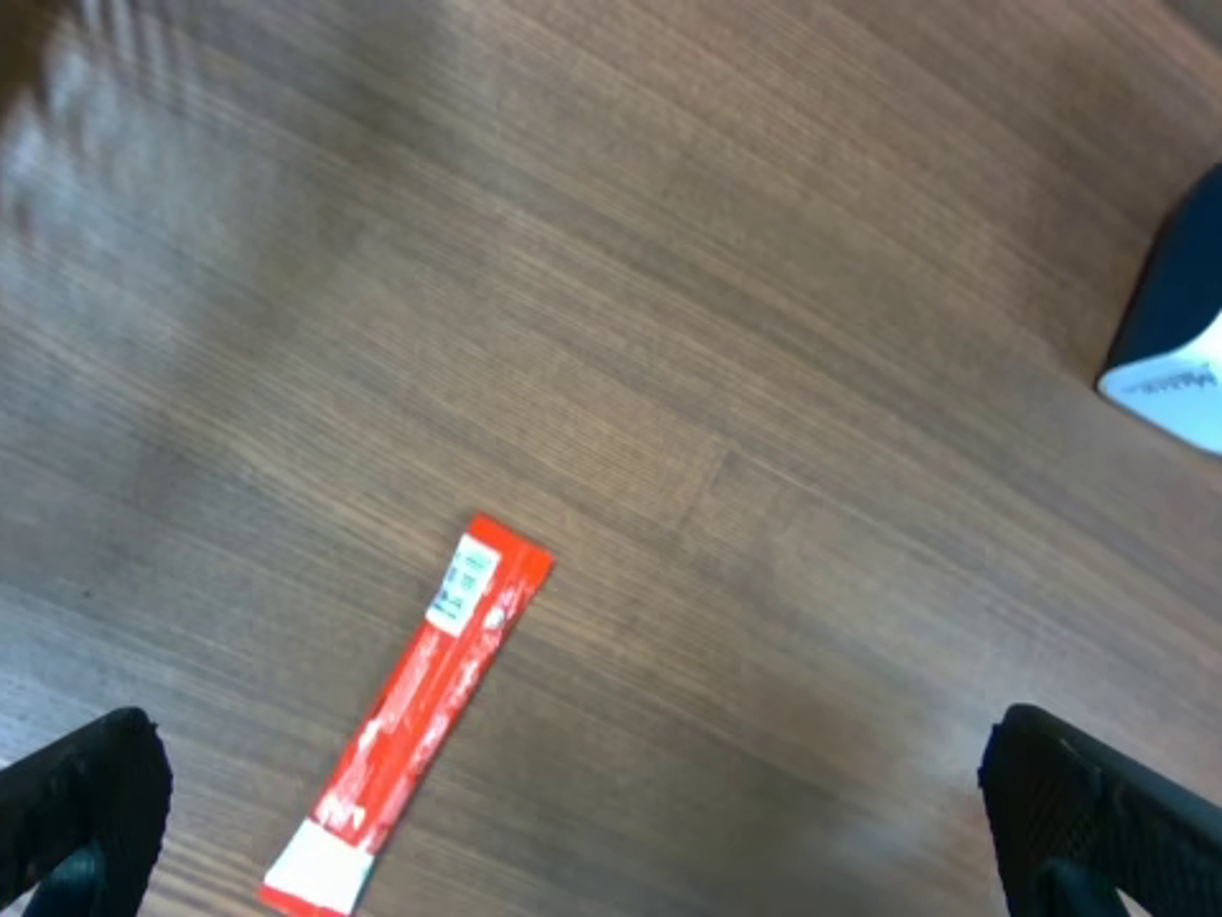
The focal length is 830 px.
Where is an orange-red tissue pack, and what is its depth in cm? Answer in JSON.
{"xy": [502, 564], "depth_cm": 31.4}
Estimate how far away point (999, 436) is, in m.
0.362
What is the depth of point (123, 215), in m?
0.286
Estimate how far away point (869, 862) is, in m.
0.349
